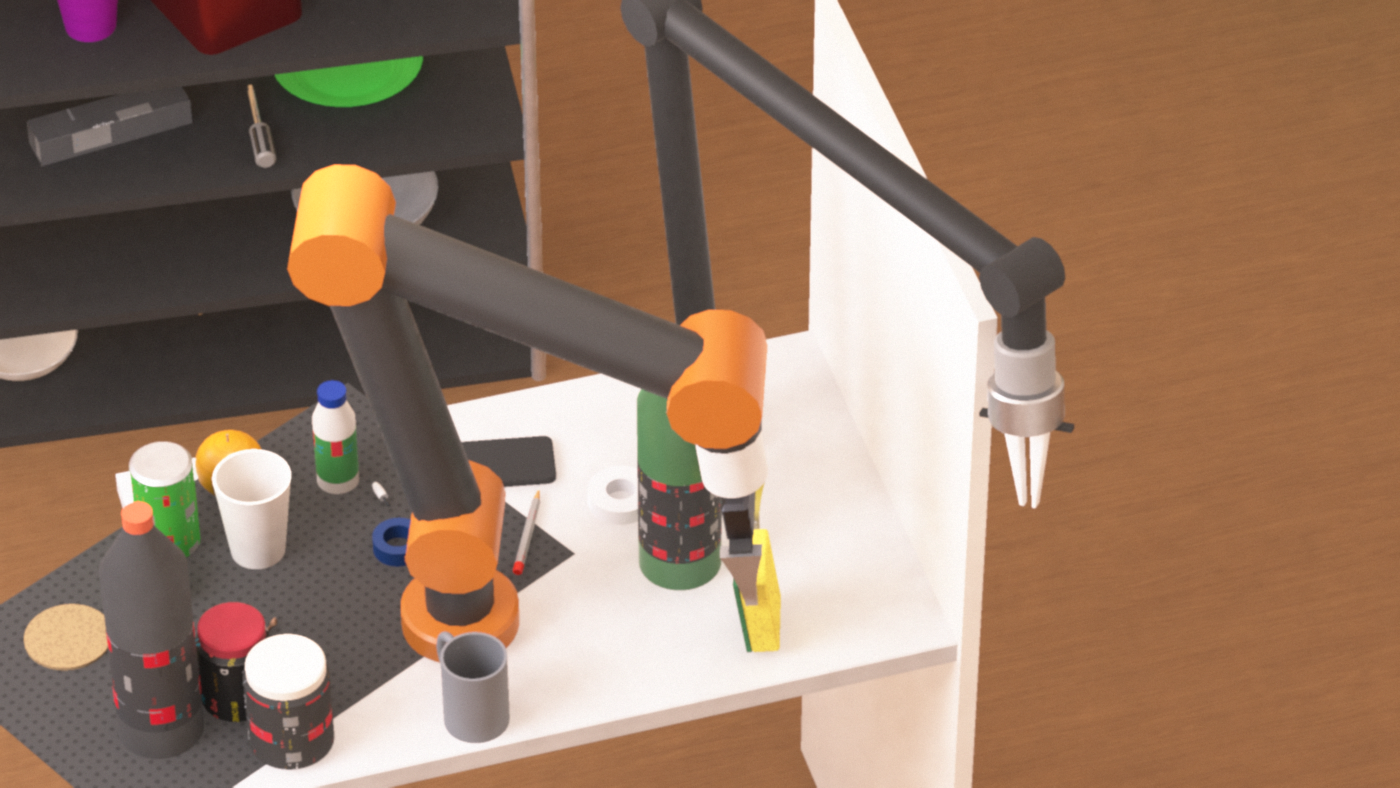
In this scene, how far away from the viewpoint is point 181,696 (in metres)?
4.993

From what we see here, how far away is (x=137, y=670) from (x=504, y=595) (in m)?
0.419

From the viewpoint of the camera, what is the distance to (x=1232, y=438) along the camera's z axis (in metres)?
6.386

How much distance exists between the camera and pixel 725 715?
603.8 centimetres

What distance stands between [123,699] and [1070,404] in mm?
1809

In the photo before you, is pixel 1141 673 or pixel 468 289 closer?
pixel 468 289

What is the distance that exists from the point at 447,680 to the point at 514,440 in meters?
0.430

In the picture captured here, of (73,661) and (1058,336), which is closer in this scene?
(73,661)

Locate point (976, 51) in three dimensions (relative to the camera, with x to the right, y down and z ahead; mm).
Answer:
(387, -480, 6948)

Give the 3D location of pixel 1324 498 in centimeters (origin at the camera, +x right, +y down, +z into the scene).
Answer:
(79.4, 13.3, 630.7)

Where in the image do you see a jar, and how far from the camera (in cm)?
(288, 702), 495.9 cm

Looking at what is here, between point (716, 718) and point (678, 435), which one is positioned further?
point (716, 718)

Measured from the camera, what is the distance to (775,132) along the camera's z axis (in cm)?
682.3

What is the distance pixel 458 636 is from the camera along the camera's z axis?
503.7cm

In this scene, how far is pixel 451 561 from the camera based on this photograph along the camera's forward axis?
503.9cm

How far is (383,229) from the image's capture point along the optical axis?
4.783 metres

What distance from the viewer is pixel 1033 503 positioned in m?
4.903

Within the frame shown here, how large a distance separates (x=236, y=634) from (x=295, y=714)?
111mm
